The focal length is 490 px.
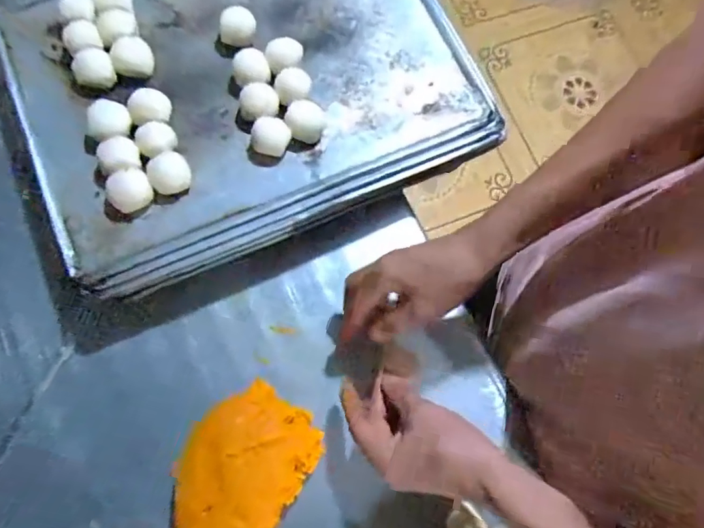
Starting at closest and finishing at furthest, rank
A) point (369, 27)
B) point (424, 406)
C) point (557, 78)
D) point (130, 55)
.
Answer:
point (424, 406) → point (130, 55) → point (369, 27) → point (557, 78)

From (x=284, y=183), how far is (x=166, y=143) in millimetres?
118

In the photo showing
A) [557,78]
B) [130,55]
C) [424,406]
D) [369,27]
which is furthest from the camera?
[557,78]

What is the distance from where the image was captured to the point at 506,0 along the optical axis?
158.0 centimetres

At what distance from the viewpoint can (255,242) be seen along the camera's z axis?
0.498 meters

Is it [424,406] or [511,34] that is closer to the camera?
[424,406]

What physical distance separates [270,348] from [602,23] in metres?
1.628

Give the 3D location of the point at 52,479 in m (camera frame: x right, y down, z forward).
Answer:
(-0.290, 0.209, 0.473)

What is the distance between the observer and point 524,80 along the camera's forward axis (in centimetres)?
155.3

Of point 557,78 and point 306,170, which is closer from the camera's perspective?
point 306,170

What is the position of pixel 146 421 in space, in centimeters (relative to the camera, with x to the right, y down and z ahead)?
(-21.6, 16.6, 51.3)

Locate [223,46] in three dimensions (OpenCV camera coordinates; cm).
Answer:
(-13.9, -23.4, 52.6)

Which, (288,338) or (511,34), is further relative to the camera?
(511,34)

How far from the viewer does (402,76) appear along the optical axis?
20.88 inches

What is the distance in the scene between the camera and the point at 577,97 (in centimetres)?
152.7

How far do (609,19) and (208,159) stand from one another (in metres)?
1.609

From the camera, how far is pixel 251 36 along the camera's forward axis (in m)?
0.519

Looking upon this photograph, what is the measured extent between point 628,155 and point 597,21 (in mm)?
1530

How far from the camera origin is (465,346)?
53.5cm

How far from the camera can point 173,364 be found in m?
0.531

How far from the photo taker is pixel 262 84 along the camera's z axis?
1.618 ft

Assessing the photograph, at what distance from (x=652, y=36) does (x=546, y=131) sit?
487 millimetres

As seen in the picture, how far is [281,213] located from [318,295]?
104mm
